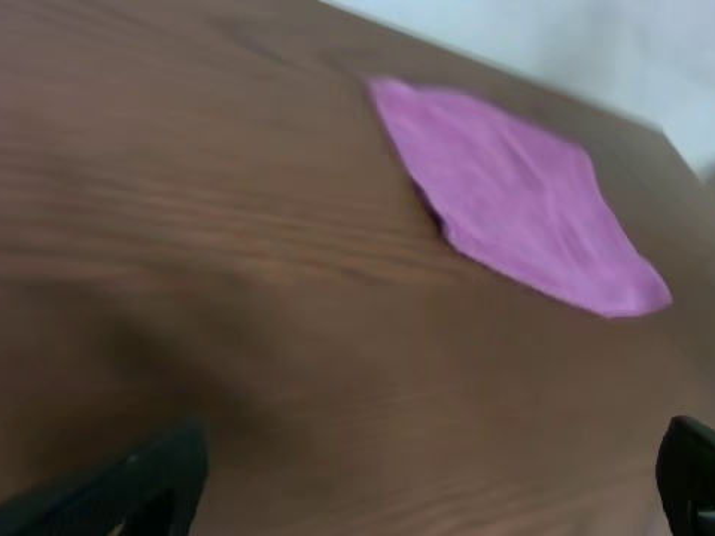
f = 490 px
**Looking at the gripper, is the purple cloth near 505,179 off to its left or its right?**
The purple cloth near 505,179 lies to the gripper's right.

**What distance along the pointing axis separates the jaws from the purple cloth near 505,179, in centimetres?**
Looking down the gripper's axis, the fingertips are behind the purple cloth near 505,179 by 41.1 cm.

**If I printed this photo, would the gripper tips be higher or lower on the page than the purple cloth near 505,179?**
In the photo, the gripper tips appear lower than the purple cloth near 505,179.

